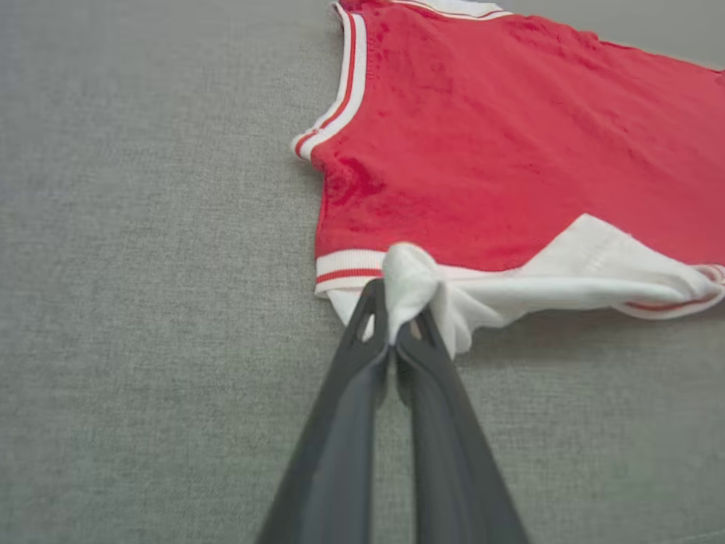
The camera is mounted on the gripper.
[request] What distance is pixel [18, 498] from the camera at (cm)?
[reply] It's 11.7 centimeters away.
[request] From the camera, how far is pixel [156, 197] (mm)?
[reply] Estimated at 175 millimeters.
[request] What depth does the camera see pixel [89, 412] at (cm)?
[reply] I'd say 13.0 centimeters.
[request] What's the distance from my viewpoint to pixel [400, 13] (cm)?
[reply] Roughly 28.3 centimeters from the viewpoint.
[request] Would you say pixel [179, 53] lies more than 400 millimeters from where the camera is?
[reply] no
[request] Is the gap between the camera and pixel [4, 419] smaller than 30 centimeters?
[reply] yes
